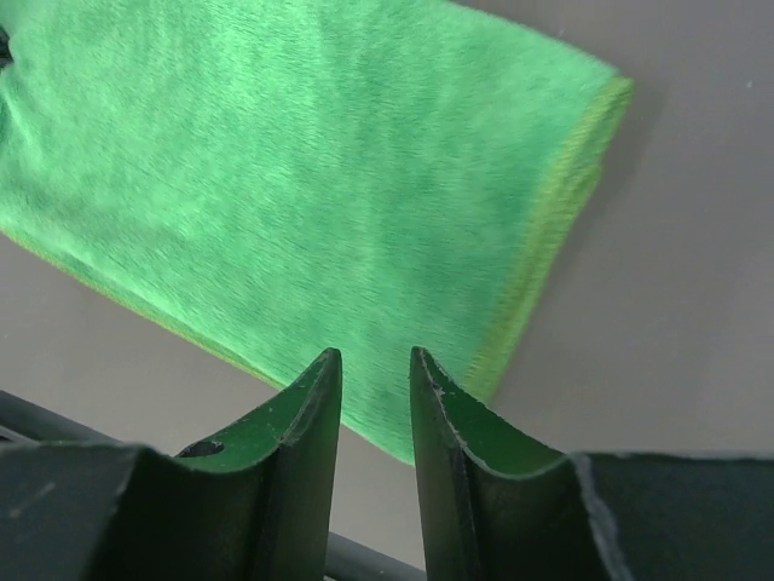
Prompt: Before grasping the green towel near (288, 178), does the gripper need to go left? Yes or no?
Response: yes

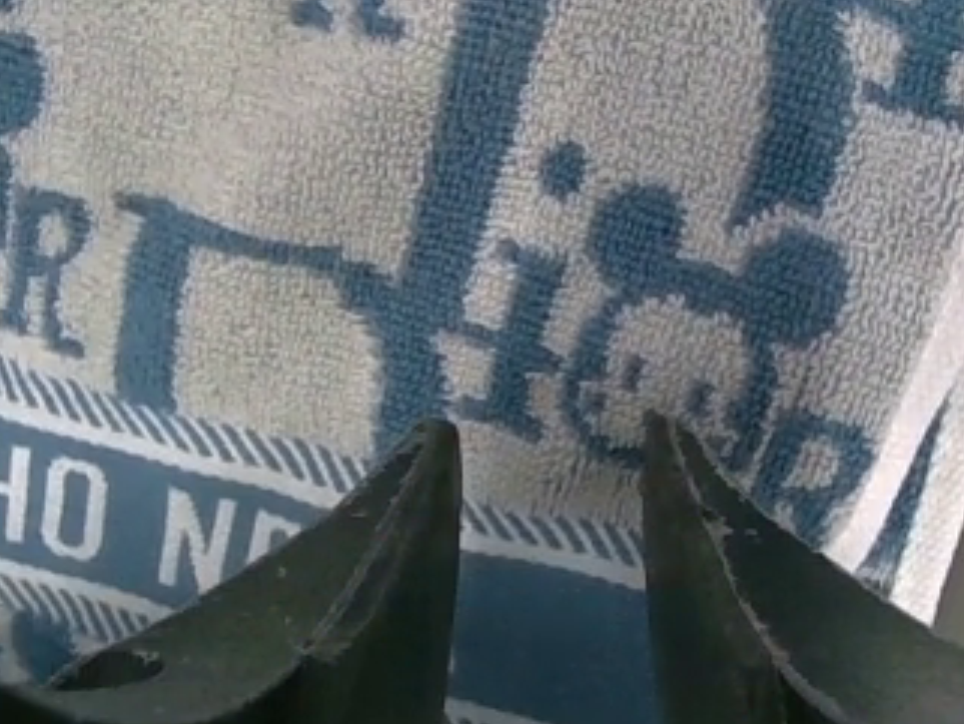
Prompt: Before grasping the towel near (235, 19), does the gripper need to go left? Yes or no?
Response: yes

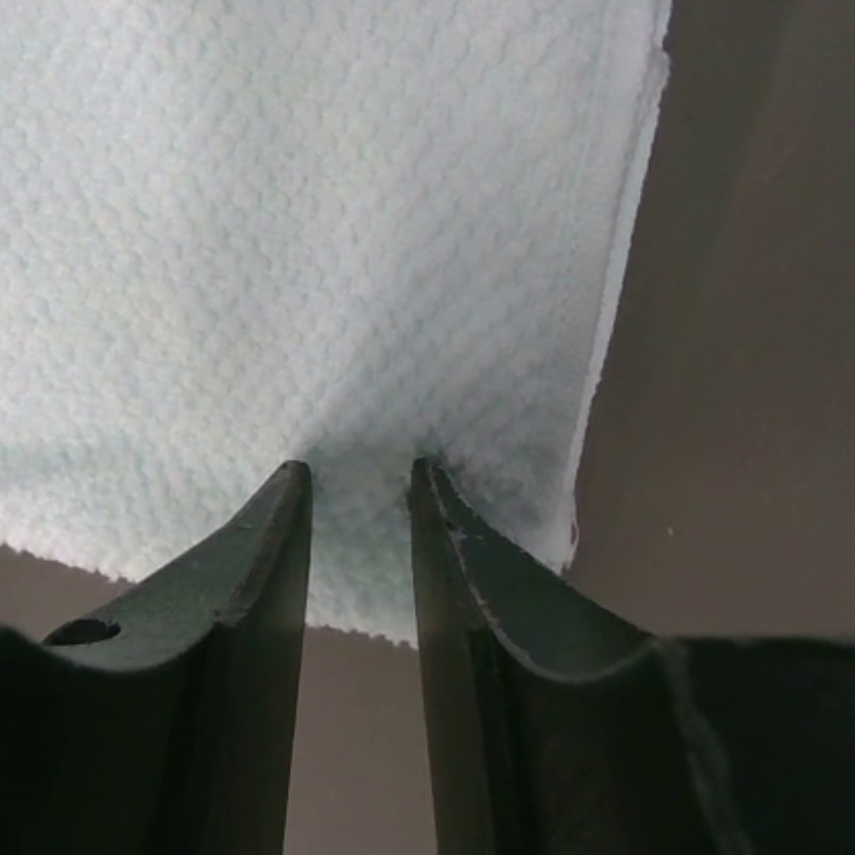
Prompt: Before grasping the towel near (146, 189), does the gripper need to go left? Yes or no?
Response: yes

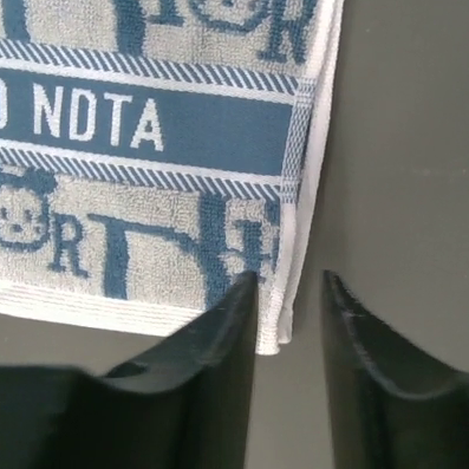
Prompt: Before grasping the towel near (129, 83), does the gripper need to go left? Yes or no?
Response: yes

